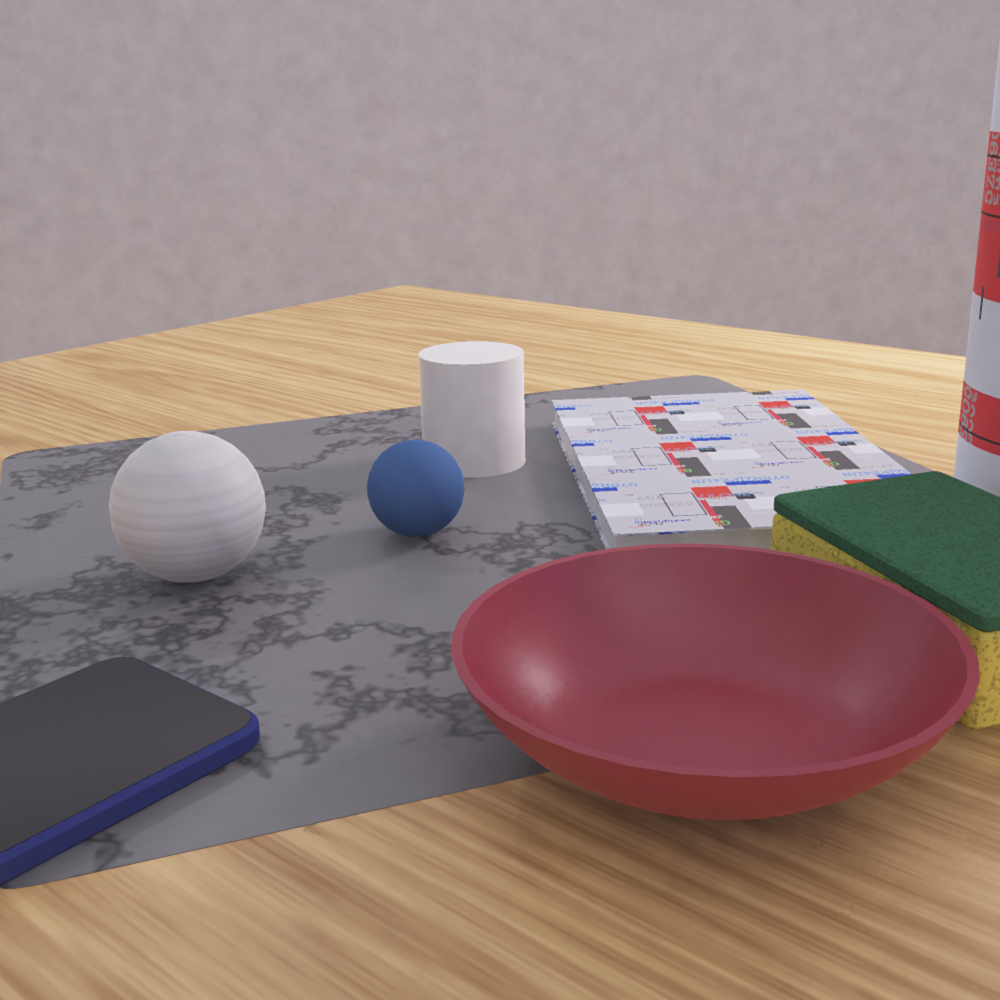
**Which is farther away in this picture, the cylinder at x=475, y=404 or the point at x=337, y=254? Answer in JSON.**
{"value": "point at x=337, y=254"}

**Depth to the ball at x=187, y=506, please. Measure in cm. Answer in JSON.**
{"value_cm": 42.5}

**Looking at this photo, what's the depth of the bowl at x=714, y=676? Measure in cm. Answer in JSON.**
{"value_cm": 36.8}

**Now find how far the point at x=177, y=148 is from the point at x=367, y=425. Measure in cm. Answer in JSON.**
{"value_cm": 278.0}

**What distance is the point at x=177, y=148 from the camera at? Measure in cm. Answer in JSON.**
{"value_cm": 317.7}

**Quick sanity check: the point at x=546, y=722 more than 20 cm out from the camera? Answer in JSON.**
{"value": true}

**From where the camera stands, is the point at x=367, y=425 or the point at x=800, y=501 closer? Answer in JSON.**
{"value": "point at x=800, y=501"}

**What's the depth of the point at x=171, y=566 in this frame? Measure in cm. Answer in JSON.**
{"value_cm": 43.4}

